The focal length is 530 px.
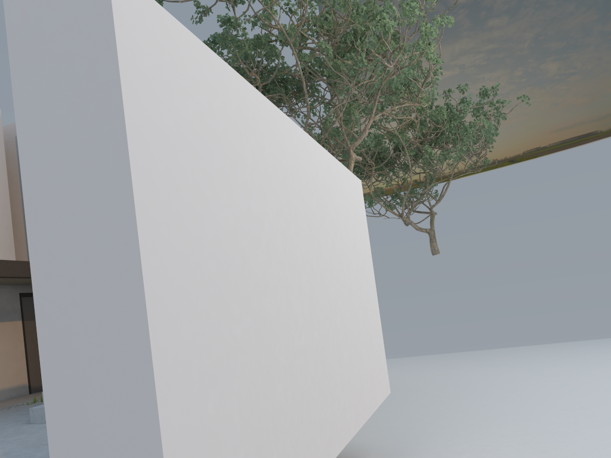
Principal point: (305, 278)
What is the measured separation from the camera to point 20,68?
200 centimetres

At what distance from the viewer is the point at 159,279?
191 cm

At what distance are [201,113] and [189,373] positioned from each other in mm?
1190

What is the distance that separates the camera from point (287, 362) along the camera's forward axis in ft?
9.77

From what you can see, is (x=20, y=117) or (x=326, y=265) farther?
(x=326, y=265)

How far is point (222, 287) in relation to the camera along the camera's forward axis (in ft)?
7.76

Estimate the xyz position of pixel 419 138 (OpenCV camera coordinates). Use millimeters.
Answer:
(3221, -3953, 14852)

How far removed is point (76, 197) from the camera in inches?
75.1

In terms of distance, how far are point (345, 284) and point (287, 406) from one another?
1813 mm

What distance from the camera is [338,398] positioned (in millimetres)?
3820

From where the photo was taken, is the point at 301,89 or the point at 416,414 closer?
the point at 416,414

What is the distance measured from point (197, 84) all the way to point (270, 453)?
1.79 metres

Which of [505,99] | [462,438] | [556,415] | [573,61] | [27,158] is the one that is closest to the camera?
[27,158]

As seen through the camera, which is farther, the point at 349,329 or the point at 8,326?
the point at 8,326

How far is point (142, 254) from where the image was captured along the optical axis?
1829mm

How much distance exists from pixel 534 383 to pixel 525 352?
391 centimetres

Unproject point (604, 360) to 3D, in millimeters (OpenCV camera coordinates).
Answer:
(5530, 1511, 9735)

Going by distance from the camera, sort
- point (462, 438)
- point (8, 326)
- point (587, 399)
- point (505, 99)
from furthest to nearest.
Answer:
point (505, 99) > point (8, 326) > point (587, 399) > point (462, 438)

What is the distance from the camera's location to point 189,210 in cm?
218

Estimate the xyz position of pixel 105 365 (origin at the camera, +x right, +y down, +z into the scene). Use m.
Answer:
(-0.70, 0.31, 1.86)

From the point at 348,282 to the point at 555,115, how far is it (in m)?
14.9

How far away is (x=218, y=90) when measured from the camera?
2.62 metres

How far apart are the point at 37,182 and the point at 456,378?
9026 millimetres
